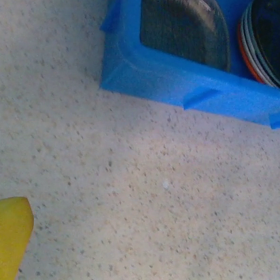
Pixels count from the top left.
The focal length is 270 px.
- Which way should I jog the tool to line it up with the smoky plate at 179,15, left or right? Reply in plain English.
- The smoky plate at 179,15? right.
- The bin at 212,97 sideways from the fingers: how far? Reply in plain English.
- 46 millimetres to the right or so.
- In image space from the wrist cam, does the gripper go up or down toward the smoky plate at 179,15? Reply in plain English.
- Nudge it up.
